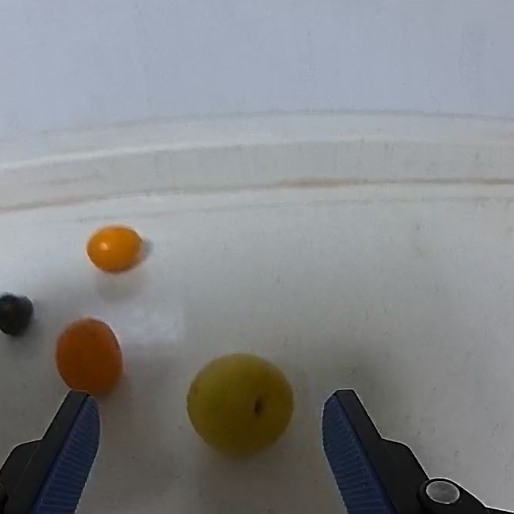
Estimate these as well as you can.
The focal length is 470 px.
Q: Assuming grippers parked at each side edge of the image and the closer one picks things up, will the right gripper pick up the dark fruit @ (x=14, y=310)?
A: No
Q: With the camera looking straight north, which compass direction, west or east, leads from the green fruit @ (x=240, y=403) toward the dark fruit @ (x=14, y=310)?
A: West
